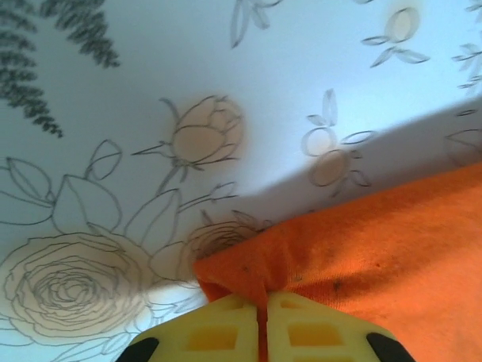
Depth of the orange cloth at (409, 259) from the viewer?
~10 centimetres
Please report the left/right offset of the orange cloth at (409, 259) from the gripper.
5 centimetres right
